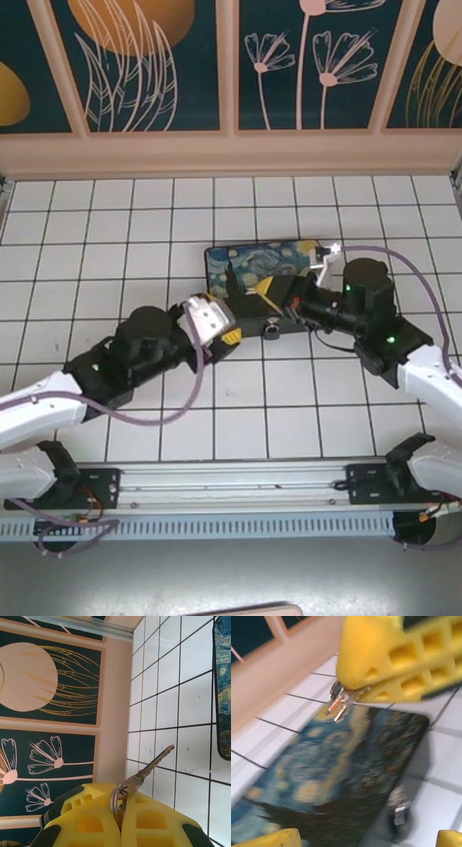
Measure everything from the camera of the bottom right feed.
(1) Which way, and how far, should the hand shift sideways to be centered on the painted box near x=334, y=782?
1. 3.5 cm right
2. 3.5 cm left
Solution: 2. 3.5 cm left
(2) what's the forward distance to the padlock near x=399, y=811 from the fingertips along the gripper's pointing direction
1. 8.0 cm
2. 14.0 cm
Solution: 2. 14.0 cm
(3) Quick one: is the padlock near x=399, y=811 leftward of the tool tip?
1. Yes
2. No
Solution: 2. No
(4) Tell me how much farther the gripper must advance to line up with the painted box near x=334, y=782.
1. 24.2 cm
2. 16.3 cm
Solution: 2. 16.3 cm
